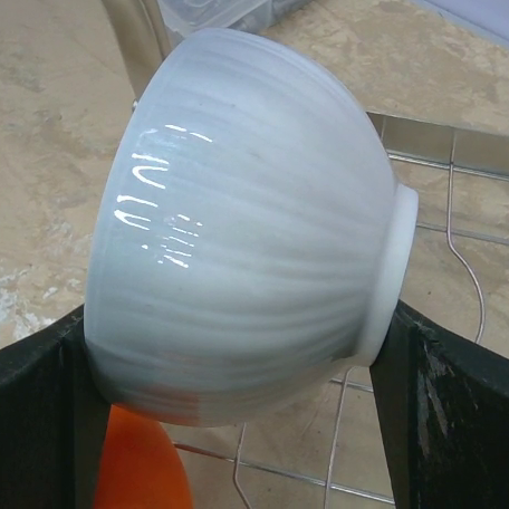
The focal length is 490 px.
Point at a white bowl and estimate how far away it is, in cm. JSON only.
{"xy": [258, 212], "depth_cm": 9.5}
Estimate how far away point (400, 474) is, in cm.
11.4
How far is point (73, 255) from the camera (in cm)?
28.3
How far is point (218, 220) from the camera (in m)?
0.094
